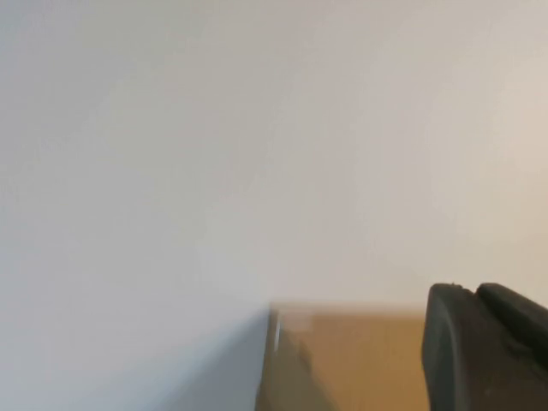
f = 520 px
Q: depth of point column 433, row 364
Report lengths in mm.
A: 109
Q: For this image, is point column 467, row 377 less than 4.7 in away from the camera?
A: yep
